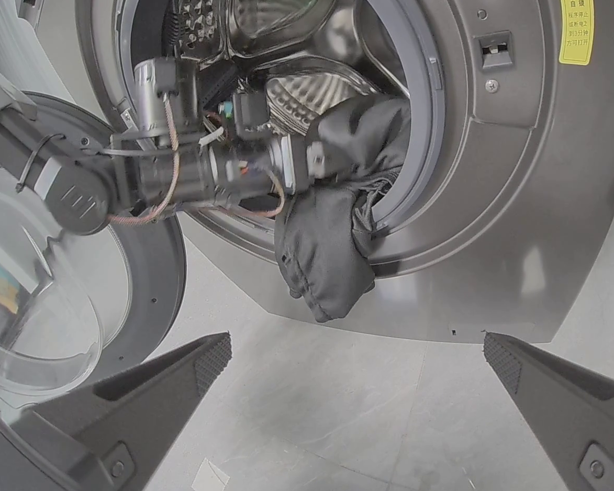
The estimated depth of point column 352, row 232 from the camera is 29cm.
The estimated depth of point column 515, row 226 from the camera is 19cm.
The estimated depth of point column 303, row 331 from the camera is 59cm.
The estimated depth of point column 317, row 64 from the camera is 42cm.
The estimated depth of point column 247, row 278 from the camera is 53cm.
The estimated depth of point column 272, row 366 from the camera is 56cm.
